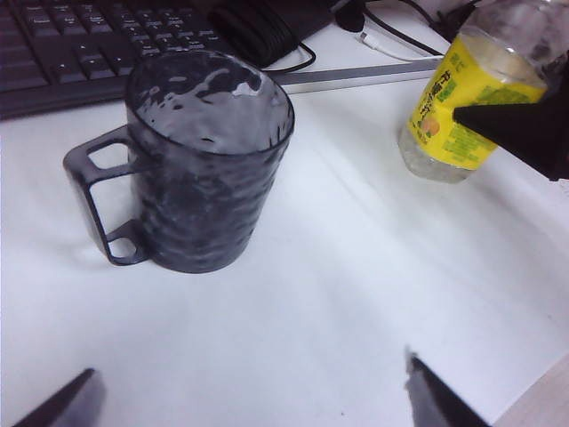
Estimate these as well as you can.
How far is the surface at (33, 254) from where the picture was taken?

Approximately 21.3cm.

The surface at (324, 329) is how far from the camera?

Close to 23.2cm.

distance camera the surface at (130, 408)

It's about 18.2cm away.

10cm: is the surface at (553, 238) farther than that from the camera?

yep

